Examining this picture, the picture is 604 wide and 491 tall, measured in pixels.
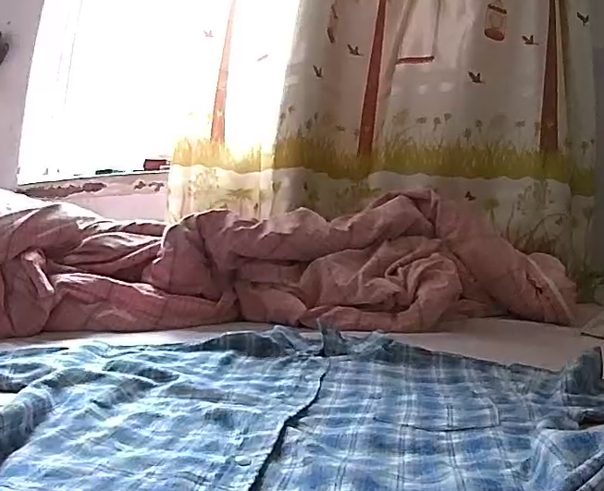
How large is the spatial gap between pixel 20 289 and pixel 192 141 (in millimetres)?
765

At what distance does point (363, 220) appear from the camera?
117.0 centimetres

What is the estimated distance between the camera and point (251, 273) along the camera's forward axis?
1.106 meters

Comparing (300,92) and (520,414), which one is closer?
(520,414)

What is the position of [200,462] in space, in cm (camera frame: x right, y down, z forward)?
(-8.4, 16.1, 41.2)

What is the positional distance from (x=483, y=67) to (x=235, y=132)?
69.6cm

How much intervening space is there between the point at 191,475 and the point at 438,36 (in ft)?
4.612

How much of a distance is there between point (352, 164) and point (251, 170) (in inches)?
11.29

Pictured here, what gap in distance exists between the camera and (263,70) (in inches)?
62.78

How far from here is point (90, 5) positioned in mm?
1923

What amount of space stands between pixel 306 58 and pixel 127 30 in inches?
31.19

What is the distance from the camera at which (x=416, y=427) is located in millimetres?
499

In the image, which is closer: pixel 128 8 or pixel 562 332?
pixel 562 332

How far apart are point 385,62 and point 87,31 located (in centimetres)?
112.2

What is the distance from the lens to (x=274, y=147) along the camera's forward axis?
60.91 inches

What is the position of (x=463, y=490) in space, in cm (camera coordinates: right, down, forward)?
(10.7, 16.5, 34.7)

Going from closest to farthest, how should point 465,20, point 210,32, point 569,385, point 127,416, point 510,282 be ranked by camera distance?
1. point 127,416
2. point 569,385
3. point 510,282
4. point 465,20
5. point 210,32

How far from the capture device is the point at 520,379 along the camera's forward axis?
67.4 centimetres

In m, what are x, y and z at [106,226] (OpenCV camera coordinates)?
(-0.409, -0.056, 1.146)

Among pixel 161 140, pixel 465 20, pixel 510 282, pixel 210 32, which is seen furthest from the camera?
pixel 161 140

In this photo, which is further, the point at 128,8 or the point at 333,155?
the point at 128,8

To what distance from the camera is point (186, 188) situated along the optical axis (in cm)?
157.2

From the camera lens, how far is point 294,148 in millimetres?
1532
